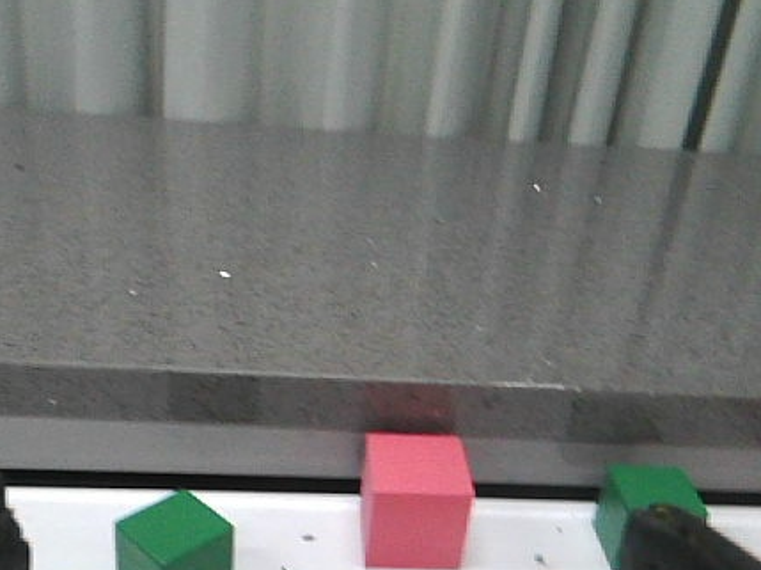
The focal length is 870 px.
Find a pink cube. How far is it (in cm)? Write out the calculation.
Location: (417, 489)
Edge pixels: (417, 435), (417, 567)
Size in pixels = 567 − 435 = 132 px
True size ≈ 7.9 cm
Distance = focal length × true size / size in pixels = 870 × 7.9 / 132 = 52.1 cm
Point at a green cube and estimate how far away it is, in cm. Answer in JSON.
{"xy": [178, 542], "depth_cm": 46.5}
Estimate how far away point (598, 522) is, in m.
0.565
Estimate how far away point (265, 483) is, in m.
0.586
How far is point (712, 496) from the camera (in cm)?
59.8
